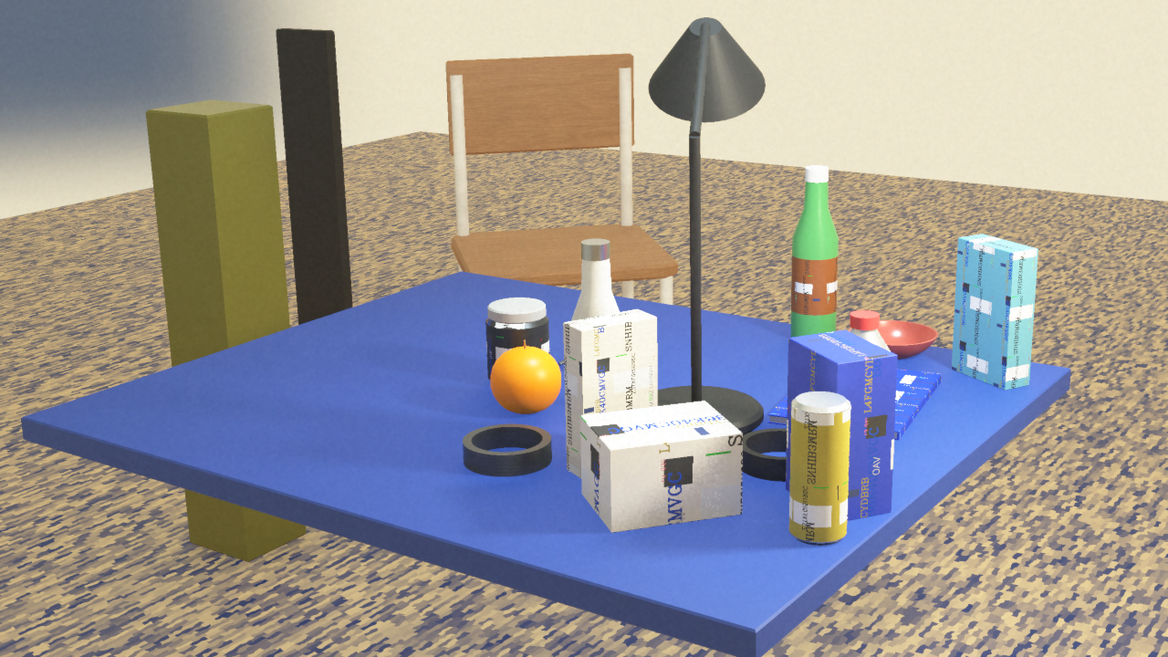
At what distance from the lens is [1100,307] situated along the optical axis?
14.293 ft

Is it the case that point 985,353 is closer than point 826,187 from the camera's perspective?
Yes

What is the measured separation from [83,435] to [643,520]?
0.689m

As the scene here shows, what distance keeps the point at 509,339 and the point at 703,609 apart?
61.8 cm

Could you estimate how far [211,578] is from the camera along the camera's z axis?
2.735 meters

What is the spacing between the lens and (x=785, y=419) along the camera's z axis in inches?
65.78

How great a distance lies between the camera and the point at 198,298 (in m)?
2.691

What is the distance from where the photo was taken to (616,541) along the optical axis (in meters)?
1.380

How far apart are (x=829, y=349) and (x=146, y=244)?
14.548 feet

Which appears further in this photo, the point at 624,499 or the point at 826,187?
the point at 826,187

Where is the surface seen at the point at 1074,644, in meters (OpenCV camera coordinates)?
(0.804, 0.518, 2.433)

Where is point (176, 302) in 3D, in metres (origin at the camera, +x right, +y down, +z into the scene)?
(-0.749, -0.048, 2.730)

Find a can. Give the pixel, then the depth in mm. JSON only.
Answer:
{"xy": [819, 467], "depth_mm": 1337}

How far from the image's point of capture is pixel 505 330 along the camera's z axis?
1.789 meters

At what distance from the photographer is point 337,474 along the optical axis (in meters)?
1.554

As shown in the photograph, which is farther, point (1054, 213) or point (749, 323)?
point (1054, 213)

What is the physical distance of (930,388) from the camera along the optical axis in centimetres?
175.3

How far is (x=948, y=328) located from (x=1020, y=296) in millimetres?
2492
